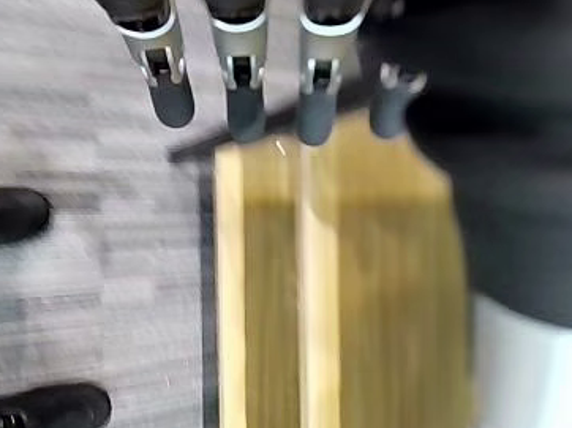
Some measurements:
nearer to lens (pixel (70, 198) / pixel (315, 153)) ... pixel (315, 153)
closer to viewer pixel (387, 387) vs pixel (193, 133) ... pixel (387, 387)
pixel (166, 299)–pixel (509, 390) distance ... 57.0 cm
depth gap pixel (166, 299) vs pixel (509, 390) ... 53.3 cm
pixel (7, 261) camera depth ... 55.0 cm
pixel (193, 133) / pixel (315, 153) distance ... 30.2 cm
